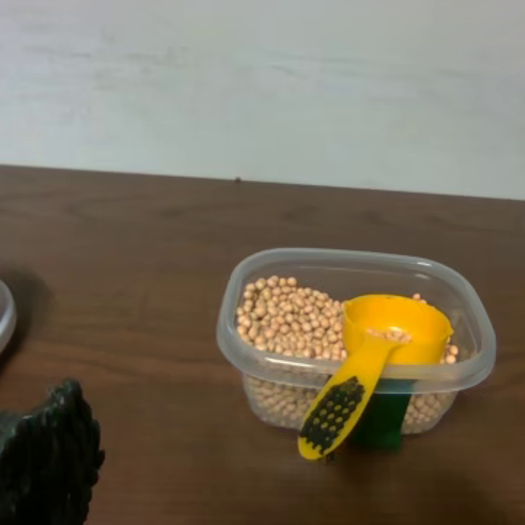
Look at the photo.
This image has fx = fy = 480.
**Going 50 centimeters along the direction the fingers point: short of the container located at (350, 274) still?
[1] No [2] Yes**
1

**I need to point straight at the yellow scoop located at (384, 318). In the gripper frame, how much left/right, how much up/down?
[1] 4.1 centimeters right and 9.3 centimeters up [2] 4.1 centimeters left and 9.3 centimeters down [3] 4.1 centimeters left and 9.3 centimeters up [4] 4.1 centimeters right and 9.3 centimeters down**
4

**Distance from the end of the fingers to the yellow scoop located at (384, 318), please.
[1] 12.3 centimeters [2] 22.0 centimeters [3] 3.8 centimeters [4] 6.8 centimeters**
2

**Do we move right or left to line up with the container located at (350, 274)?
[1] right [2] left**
1

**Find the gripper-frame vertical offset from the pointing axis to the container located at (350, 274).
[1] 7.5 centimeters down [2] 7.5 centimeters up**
1

